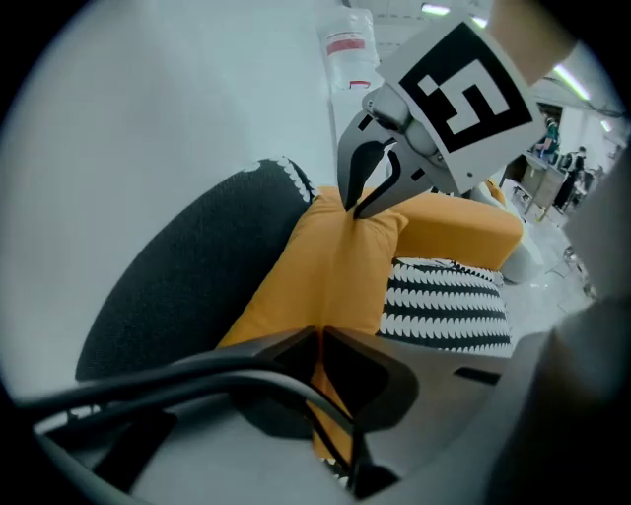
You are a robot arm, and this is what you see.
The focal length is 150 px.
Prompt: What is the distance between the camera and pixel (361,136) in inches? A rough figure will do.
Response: 4

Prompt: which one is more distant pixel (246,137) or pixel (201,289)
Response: pixel (246,137)

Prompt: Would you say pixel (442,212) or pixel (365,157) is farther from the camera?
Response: pixel (442,212)

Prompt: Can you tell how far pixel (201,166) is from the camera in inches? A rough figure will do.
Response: 7

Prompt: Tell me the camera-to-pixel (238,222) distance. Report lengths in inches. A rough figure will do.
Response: 8

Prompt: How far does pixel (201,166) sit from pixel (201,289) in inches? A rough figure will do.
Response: 7

